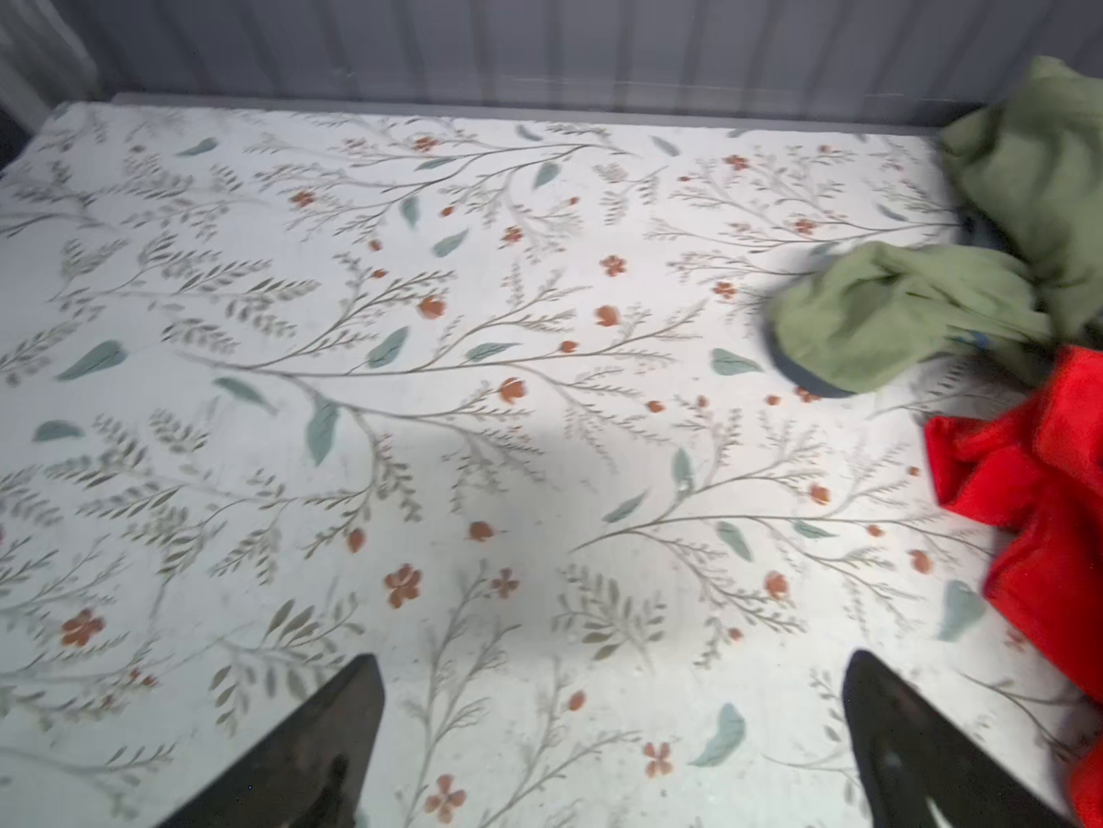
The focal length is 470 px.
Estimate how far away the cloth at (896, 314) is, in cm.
28.2
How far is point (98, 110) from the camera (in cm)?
33.3
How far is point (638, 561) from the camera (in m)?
0.222
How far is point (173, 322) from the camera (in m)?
0.261
